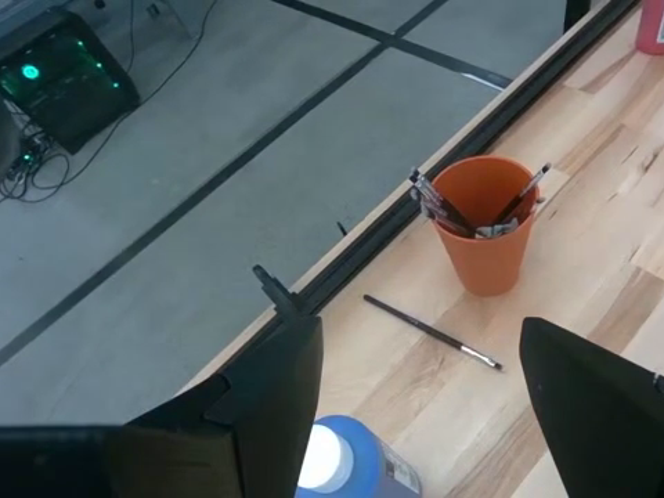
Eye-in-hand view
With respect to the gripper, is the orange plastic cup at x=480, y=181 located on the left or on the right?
right
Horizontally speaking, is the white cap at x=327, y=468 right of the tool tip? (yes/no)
no
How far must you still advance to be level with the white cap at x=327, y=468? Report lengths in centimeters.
5.6
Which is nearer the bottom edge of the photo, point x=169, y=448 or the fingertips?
point x=169, y=448
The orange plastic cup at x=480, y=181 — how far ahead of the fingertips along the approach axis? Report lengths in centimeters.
26.4
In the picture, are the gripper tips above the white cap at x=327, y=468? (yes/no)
yes
